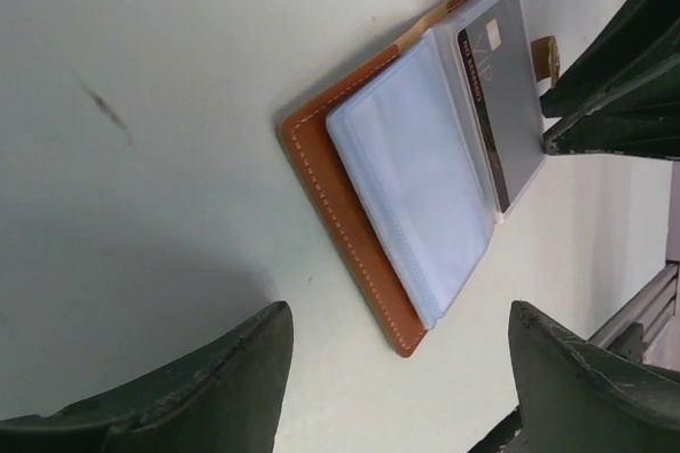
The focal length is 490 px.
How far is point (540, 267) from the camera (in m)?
0.305
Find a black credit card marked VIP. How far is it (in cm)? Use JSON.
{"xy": [474, 78], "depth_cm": 19.9}
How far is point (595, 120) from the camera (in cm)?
23.2
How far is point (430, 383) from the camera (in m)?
0.223
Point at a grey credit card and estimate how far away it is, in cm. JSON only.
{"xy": [493, 44], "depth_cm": 20.6}
